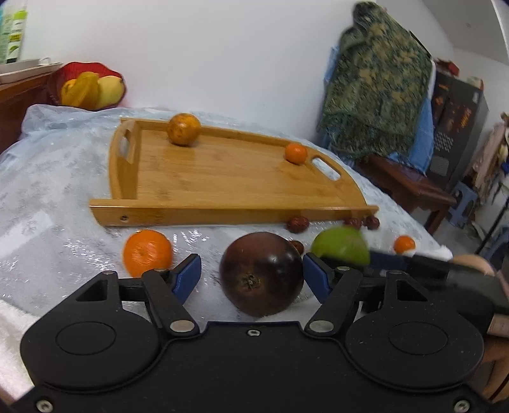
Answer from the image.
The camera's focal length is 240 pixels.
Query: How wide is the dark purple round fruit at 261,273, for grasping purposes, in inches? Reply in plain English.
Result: The true width of the dark purple round fruit at 261,273 is 1.9 inches.
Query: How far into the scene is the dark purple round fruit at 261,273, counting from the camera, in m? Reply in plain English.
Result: The distance from the camera to the dark purple round fruit at 261,273 is 0.124 meters.
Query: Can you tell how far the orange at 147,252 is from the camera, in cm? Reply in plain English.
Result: From the lens, the orange at 147,252 is about 15.7 centimeters away.
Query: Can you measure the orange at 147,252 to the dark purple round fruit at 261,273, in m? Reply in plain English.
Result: Taking depth into account, the orange at 147,252 and the dark purple round fruit at 261,273 are 0.087 meters apart.
